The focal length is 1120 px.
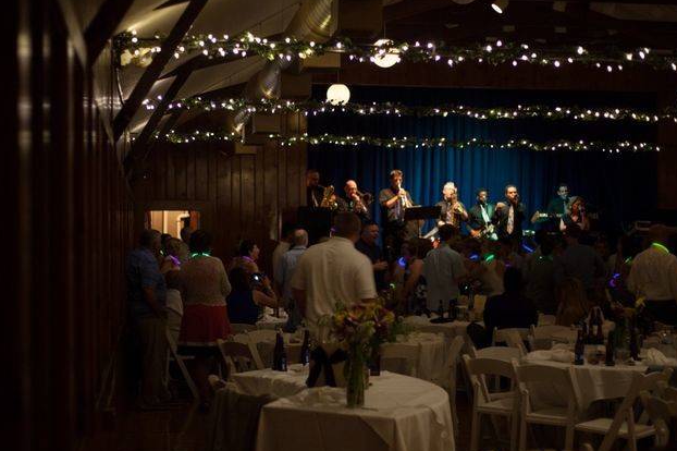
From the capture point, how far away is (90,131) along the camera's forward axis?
4925mm

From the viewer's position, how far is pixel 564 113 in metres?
18.1

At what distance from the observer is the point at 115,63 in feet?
31.2

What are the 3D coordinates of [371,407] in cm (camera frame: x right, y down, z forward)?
(16, 85, 526)

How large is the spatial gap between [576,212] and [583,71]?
3.00 metres

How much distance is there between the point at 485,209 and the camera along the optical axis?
71.5 feet

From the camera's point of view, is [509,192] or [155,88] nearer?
[155,88]

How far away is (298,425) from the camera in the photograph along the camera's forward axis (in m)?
5.26

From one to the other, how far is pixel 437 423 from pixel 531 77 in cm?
1783

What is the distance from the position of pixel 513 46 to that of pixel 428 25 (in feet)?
26.7

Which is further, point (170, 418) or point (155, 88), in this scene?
point (155, 88)

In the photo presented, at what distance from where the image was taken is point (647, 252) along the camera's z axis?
10759 millimetres

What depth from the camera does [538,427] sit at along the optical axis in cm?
836

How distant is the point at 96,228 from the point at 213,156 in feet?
54.0

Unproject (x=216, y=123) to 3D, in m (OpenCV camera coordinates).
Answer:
(-2.25, -1.87, 20.62)

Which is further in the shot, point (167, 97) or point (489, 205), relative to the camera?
point (489, 205)

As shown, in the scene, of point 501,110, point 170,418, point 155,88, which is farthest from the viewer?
point 501,110

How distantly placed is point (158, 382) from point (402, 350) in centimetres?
333

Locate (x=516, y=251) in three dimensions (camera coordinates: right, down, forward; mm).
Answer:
(2772, 399, 17576)

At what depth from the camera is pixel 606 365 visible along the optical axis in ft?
23.8

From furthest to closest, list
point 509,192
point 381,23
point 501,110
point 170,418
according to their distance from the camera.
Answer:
point 509,192 → point 501,110 → point 170,418 → point 381,23

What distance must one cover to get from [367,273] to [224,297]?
11.2 ft

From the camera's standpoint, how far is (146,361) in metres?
10.4
